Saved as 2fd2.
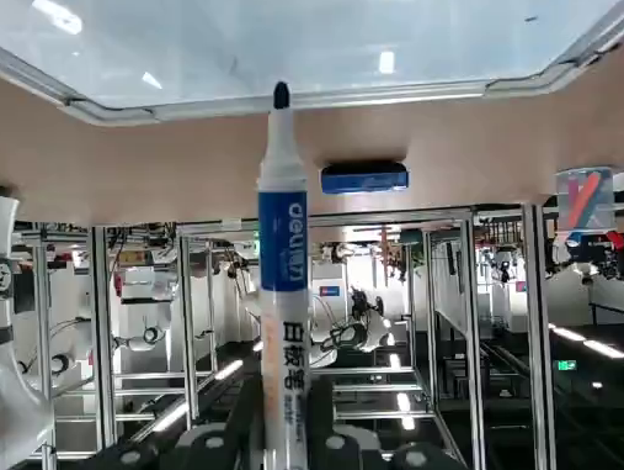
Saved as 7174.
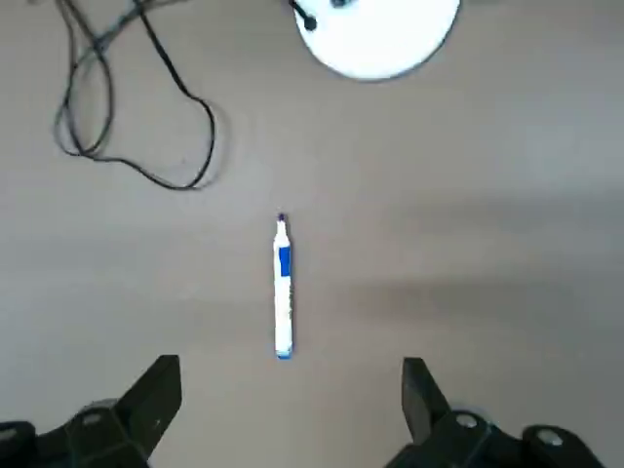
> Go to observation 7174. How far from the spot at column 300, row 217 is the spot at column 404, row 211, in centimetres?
9.4 cm
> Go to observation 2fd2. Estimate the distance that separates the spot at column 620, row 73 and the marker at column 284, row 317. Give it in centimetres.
Close to 28.6 cm.
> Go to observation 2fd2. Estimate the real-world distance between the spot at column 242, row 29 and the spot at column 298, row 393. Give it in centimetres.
Around 15.6 cm, point to point.
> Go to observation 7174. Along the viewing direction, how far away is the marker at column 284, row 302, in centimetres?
Maybe 35.6 cm.
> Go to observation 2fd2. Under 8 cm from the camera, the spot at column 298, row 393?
No.
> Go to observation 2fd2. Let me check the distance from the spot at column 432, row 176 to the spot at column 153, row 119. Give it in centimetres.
Roughly 47.9 cm.
